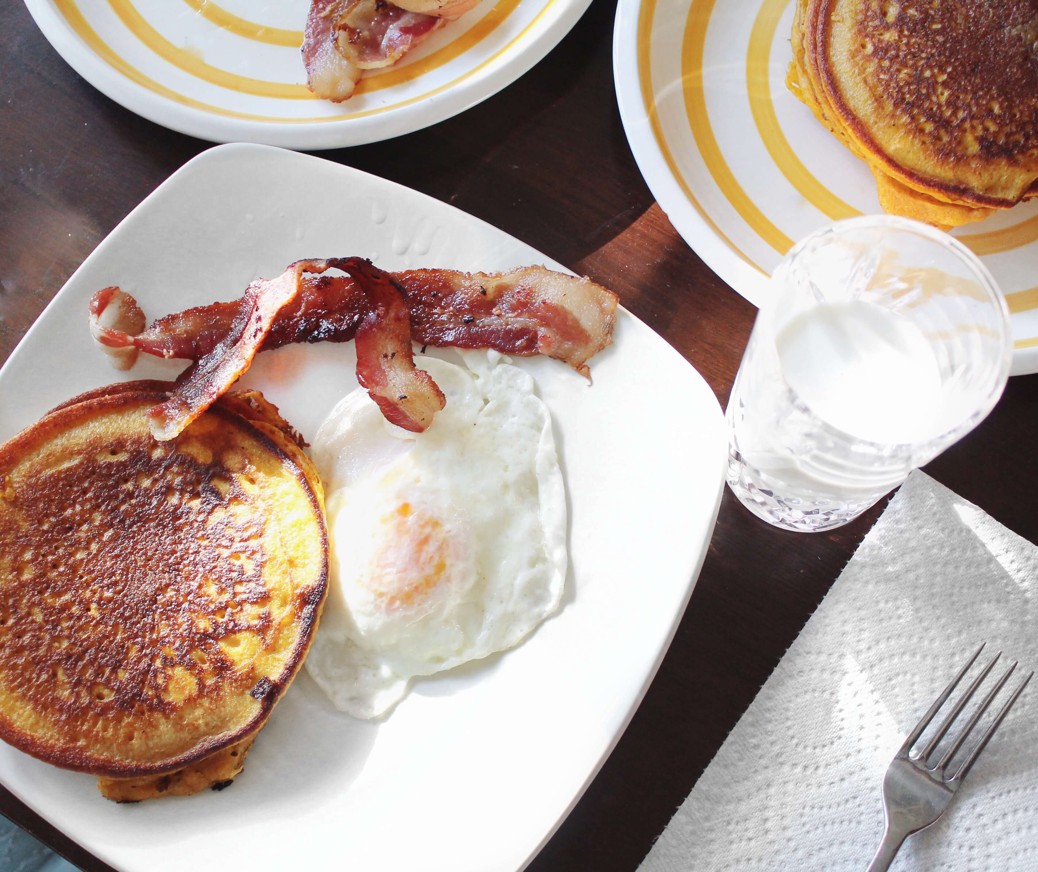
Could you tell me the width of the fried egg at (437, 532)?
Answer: 3.7 inches
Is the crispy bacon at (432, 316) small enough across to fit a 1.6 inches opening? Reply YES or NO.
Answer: YES
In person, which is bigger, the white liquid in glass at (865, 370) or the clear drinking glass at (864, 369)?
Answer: the clear drinking glass
